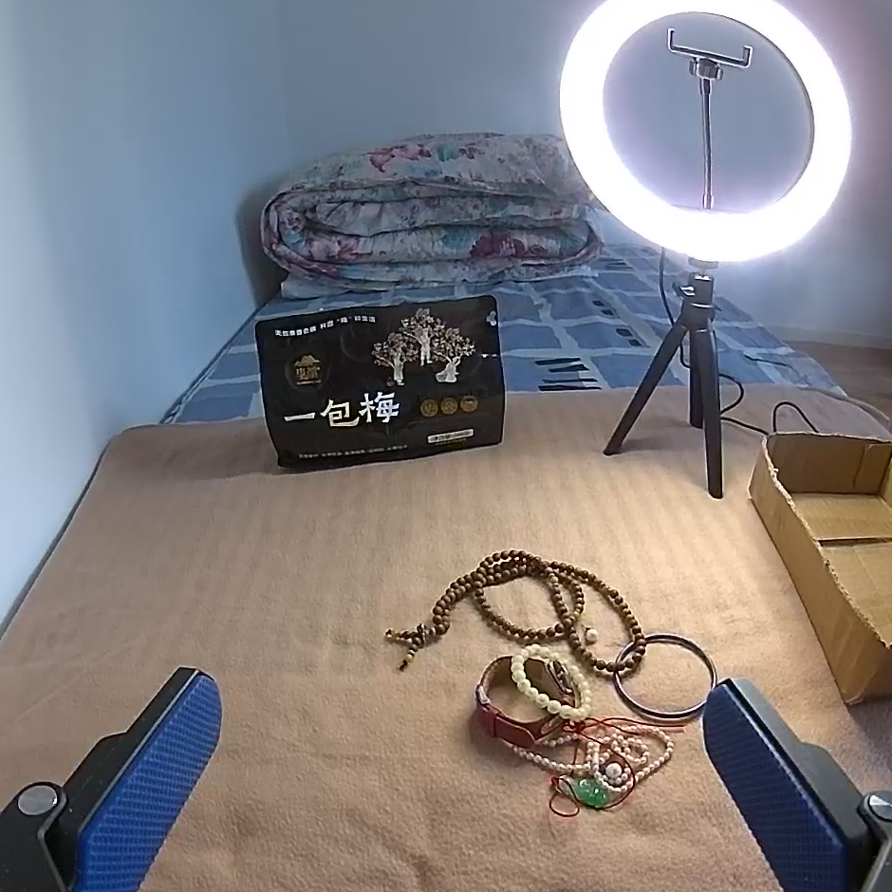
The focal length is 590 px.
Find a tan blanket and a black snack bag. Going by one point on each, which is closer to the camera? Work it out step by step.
Tan blanket: at (365, 869), depth ≈ 26.6 cm
Black snack bag: at (355, 381), depth ≈ 55.2 cm
Compare the depths: 26.6 < 55.2
Closer to the camera: tan blanket
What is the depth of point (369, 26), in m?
1.188
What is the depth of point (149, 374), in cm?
73.2
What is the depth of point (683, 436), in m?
0.609
